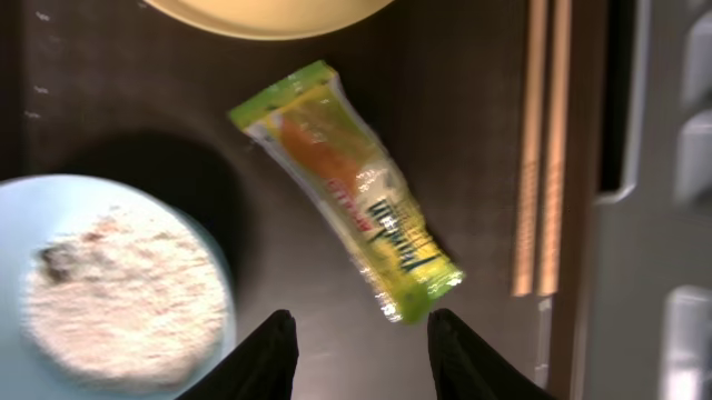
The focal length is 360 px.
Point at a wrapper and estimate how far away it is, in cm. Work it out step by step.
Position in the image: (347, 189)
Opposite edges: (274, 84), (441, 296)
Span in the image = √((441 - 274)² + (296 - 84)²) = 270 px
True span ≈ 13.9 cm
Distance from the camera = focal length · true span / span in the image = 360 · 13.9 / 270 = 18.5 cm
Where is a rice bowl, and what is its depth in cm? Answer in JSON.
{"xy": [33, 211], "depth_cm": 15.9}
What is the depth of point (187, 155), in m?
0.18
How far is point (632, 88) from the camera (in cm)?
16.9
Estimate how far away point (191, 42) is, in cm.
17.6
